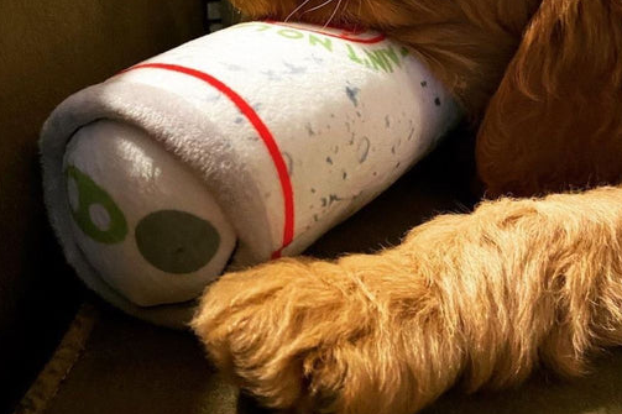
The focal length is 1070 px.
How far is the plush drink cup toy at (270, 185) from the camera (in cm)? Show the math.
Edge pixels: (70, 267), (413, 53)
True span: about 14.0 cm
Span in pixels = sqrt((413 - 70)^2 + (267 - 53)^2) = 404 px
Distance = focal length * true span / span in pixels = 1070 * 14.0 / 404 = 37.1 cm
